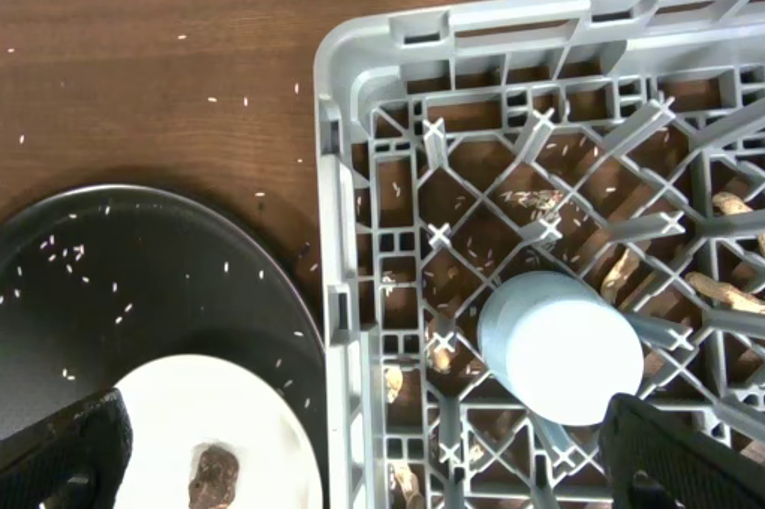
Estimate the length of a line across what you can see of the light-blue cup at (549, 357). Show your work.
Real size: about 5.6 cm
Edges: (516, 395), (602, 299)
Size in the image = sqrt((602 - 516)^2 + (395 - 299)^2) = 129 px
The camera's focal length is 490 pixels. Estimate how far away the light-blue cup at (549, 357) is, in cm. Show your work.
Depth = focal length * real size / size in the image = 490 * 5.6 / 129 = 21.3 cm
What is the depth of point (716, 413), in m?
0.28
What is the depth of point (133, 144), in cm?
38.5
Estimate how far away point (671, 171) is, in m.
0.30
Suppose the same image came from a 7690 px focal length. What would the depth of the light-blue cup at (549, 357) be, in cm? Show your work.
Depth = focal length * real size / size in the image = 7690 * 5.6 / 129 = 333.8 cm
